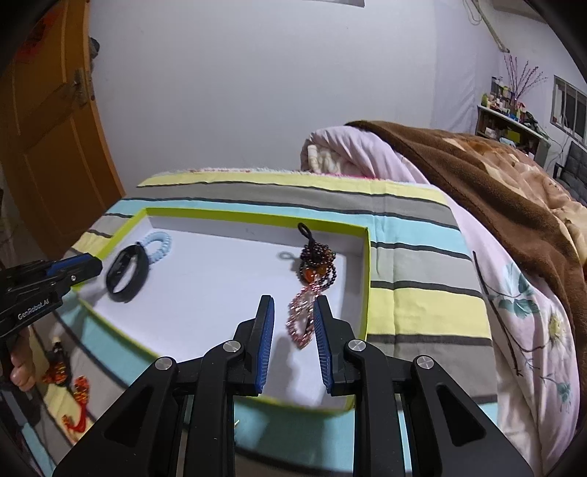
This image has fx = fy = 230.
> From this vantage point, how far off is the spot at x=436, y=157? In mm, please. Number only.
418
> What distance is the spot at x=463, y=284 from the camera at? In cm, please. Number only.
16.7
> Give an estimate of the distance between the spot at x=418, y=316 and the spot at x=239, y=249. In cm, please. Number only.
17.8
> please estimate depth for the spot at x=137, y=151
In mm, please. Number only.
996
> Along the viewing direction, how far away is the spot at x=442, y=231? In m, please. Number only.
0.224
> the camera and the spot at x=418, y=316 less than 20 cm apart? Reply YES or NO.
YES
